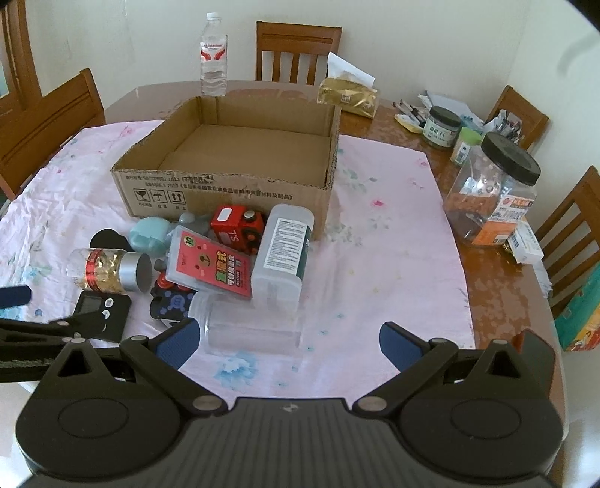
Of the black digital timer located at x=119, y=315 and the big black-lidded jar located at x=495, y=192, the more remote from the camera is the big black-lidded jar.
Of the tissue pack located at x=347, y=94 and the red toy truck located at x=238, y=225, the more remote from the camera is the tissue pack.
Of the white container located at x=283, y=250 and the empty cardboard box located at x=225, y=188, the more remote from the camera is the empty cardboard box.
